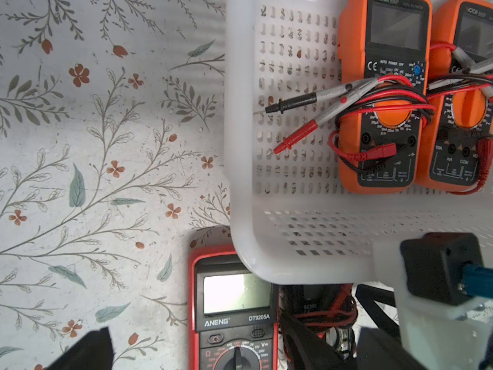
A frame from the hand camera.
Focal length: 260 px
1. Report the horizontal and vertical correction that brings the gripper in line with the orange multimeter at (470, 23).
23.6 cm right, then 11.1 cm up
2. State the distance between the gripper fingertips and the red-cased multimeter at (232, 299).
~15.0 cm
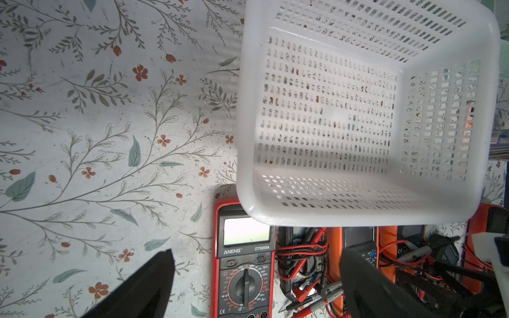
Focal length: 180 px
3. Report the horizontal and vertical correction that brings the gripper in line with the low white perforated plastic basket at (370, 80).
20.5 cm right, then 6.2 cm up
4. State the distance between the gripper fingertips and the red-cased multimeter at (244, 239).
~14.7 cm
